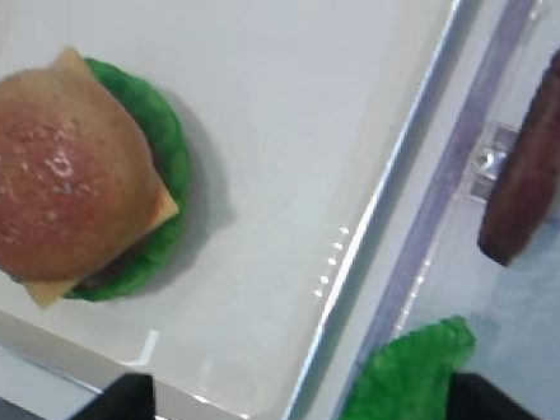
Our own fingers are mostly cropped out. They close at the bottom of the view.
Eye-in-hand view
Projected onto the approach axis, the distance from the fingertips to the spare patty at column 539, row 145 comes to 0.100 m.
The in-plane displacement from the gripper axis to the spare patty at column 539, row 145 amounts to 0.078 m right and 0.036 m up.
